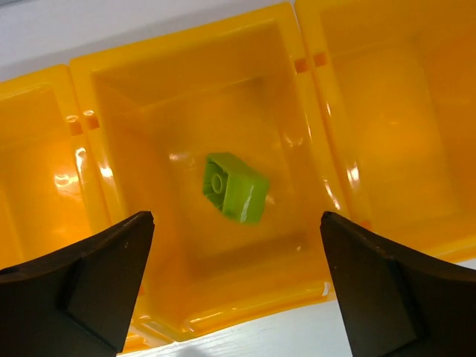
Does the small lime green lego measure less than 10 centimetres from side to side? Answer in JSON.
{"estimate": true}

